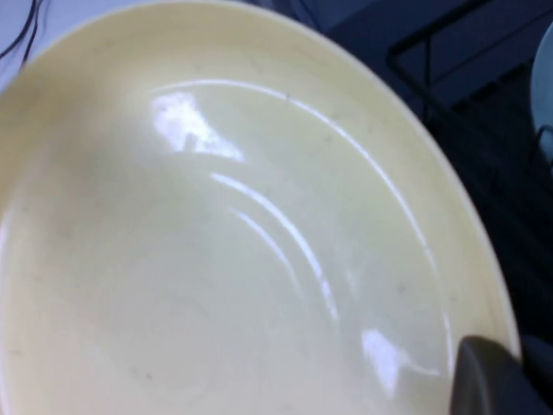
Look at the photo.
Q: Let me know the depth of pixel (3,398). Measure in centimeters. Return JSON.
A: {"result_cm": 19}
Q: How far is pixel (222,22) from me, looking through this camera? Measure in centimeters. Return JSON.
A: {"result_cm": 16}
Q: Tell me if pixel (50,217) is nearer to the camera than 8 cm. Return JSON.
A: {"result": false}
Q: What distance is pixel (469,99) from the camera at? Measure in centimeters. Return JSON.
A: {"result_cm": 51}
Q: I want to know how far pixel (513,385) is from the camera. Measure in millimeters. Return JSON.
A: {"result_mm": 94}
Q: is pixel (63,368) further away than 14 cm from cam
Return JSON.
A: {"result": true}
